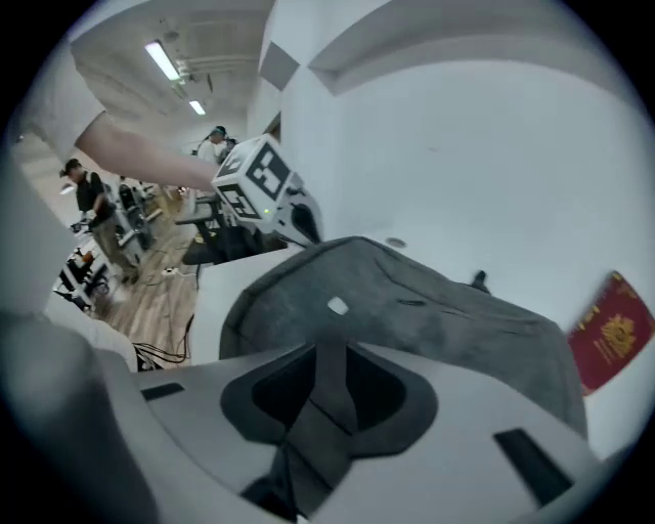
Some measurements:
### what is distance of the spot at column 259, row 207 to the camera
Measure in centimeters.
14.5

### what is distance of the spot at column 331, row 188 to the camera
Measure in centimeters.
84.4

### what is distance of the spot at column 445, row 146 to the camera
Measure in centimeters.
28.5

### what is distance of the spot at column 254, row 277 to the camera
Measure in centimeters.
27.8

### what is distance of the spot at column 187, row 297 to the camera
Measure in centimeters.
123.8

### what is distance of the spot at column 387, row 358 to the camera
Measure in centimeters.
7.6

